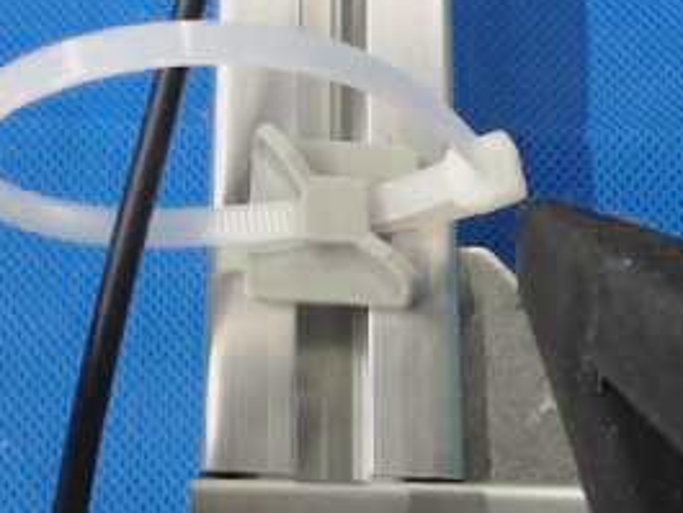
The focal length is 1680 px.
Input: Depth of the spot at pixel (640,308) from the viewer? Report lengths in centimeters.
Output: 12.2 cm
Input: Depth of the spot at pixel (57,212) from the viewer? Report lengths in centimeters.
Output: 17.9 cm
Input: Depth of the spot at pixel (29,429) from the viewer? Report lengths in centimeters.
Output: 21.9 cm
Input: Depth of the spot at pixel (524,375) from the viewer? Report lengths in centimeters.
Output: 19.8 cm
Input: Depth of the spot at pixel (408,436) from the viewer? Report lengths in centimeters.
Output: 19.0 cm
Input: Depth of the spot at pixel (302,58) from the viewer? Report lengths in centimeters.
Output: 15.6 cm
